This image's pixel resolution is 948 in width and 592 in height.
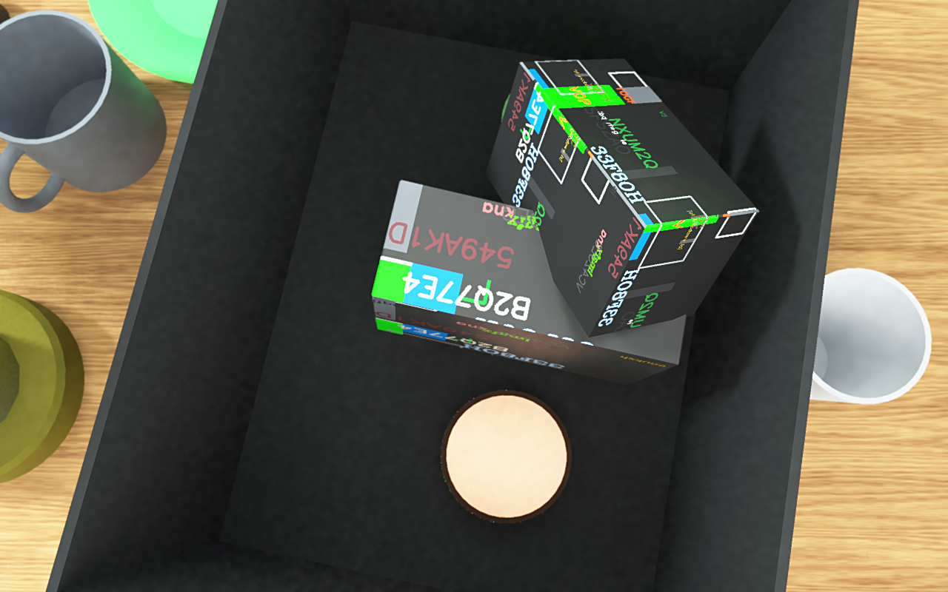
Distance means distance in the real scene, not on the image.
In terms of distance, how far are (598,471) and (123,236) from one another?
37.9 cm

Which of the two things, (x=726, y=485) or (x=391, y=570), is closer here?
(x=726, y=485)

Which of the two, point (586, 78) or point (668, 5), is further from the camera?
point (668, 5)

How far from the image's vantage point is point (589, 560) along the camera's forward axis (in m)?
0.549

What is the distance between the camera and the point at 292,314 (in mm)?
583

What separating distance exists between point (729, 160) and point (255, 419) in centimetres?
37.4

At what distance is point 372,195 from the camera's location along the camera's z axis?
60.0 centimetres

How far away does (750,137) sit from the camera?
0.525 m

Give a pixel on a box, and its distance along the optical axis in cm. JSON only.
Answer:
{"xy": [615, 193], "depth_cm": 36.9}

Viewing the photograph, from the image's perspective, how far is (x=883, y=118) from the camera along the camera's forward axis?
0.613 metres

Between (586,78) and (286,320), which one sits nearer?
(586,78)

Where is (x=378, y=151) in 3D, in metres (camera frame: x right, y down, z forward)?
(-0.070, -0.107, 0.607)

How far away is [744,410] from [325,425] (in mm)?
283

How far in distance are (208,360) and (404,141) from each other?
231 millimetres

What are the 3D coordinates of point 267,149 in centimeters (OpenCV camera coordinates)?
(-12.4, -8.8, 49.3)

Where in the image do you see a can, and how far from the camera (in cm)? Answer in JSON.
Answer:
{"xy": [506, 456], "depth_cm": 52.9}

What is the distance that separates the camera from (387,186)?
1.973ft

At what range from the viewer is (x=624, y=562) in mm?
549

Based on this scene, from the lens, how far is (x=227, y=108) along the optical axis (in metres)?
0.419
